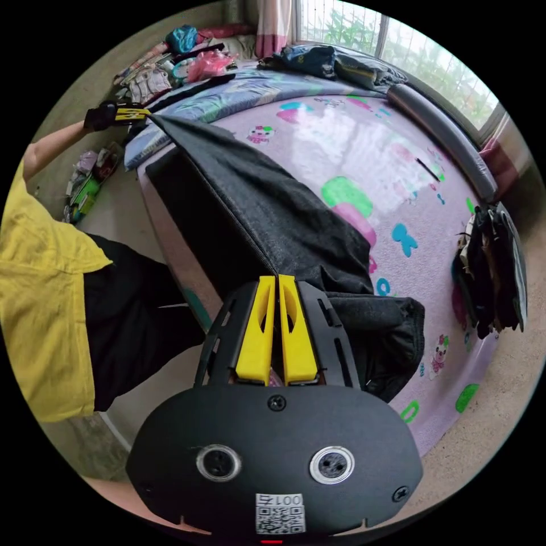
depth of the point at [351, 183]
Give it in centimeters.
About 37.4 centimeters

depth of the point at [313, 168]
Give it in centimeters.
About 38.4 centimeters

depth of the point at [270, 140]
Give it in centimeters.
About 41.4 centimeters

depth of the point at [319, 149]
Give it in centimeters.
About 39.6 centimeters

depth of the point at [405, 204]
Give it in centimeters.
About 36.6 centimeters

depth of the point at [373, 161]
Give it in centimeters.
About 39.0 centimeters

